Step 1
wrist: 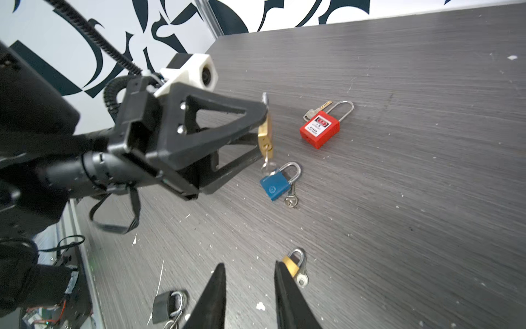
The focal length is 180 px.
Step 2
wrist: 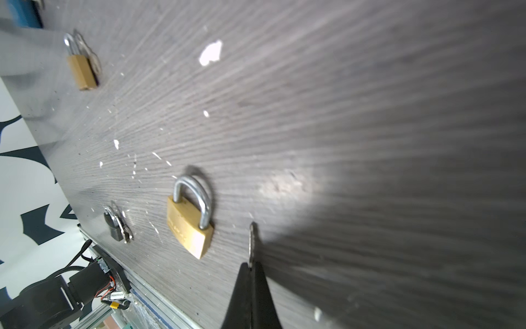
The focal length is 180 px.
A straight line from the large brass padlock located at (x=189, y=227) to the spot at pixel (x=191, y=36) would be 9.3 cm long.
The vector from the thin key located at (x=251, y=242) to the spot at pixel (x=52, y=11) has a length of 22.2 cm.
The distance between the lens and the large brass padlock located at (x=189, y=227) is 11.2 cm.
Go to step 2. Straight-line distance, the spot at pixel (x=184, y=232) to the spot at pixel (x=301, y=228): 7.8 cm.
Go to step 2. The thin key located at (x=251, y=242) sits 9.0 cm from the camera.
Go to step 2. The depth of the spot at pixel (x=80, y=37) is 13.0 cm.
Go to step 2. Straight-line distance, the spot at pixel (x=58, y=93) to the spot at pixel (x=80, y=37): 13.0 cm.
